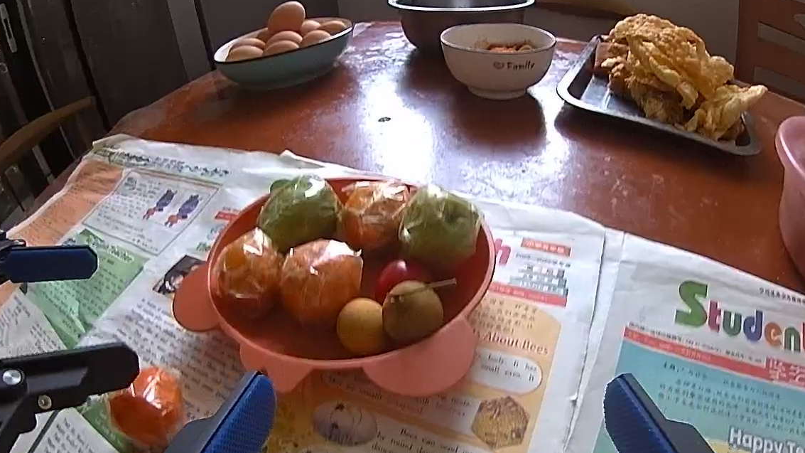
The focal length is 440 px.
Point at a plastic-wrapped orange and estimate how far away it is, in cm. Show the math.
Pixel: (320, 271)
Opposite edges: (315, 325), (325, 239)
Apparent size = sqrt((325 - 315)^2 + (325 - 239)^2) = 87 px
Physical size ≈ 4.1 cm
Distance = focal length * physical size / apparent size = 440 * 4.1 / 87 = 20.7 cm
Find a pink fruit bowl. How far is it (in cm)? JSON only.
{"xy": [204, 313], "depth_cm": 19.4}
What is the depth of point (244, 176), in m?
0.314
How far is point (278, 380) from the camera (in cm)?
16.8
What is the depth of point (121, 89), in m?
0.838
